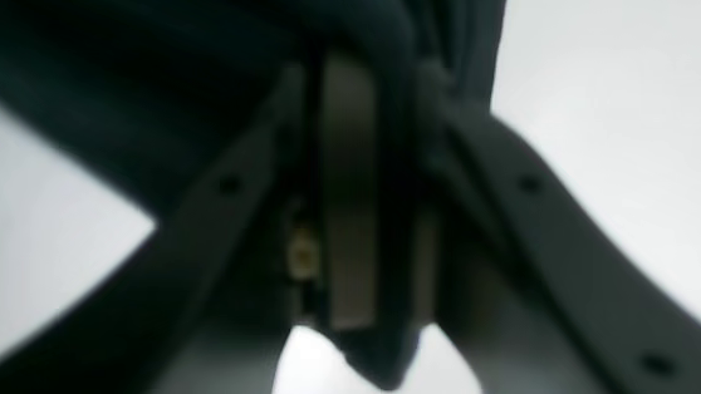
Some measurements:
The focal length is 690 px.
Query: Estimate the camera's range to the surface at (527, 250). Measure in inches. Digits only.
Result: 2.9
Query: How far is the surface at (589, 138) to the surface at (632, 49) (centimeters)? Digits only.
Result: 3.5
